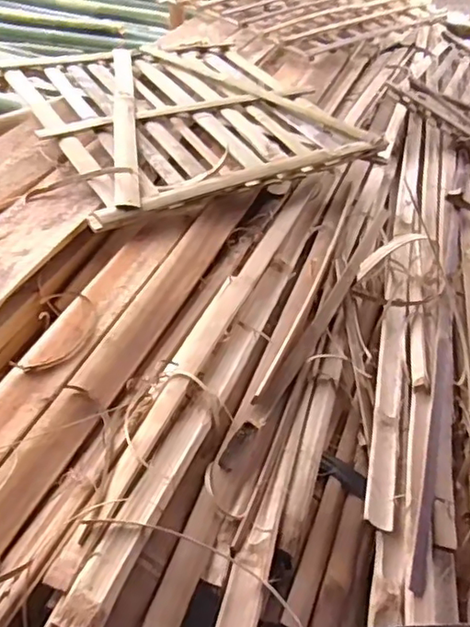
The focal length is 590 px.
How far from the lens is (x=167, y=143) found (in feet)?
2.918

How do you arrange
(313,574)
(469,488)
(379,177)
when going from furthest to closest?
(379,177), (469,488), (313,574)

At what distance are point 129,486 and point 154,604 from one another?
101mm

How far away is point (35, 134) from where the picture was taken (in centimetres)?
87.3

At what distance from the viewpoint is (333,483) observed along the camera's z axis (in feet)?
2.097

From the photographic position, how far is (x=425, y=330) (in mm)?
793

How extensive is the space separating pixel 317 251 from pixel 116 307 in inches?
11.95

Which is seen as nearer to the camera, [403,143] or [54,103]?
[54,103]

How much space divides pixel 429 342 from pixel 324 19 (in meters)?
0.916

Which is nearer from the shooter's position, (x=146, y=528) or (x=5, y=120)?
(x=146, y=528)

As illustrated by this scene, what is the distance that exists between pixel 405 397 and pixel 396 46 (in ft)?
3.276

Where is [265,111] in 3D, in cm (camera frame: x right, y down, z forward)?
(5.0, -33.5, 99.3)

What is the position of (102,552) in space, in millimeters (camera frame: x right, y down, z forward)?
(-111, 200, 483)

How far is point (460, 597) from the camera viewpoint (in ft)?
1.947

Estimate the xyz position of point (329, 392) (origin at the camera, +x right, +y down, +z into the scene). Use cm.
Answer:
(11.2, 9.4, 69.1)

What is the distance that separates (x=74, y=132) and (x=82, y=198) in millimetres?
152

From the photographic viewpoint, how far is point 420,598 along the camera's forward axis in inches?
21.53

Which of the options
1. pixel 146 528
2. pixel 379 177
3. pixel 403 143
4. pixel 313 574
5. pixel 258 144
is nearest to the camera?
pixel 146 528

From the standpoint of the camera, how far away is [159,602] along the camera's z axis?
0.493 meters

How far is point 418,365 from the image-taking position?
2.431 feet

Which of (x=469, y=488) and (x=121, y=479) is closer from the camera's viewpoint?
(x=121, y=479)

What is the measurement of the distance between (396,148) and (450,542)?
739 mm

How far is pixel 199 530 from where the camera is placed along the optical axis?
54.3cm
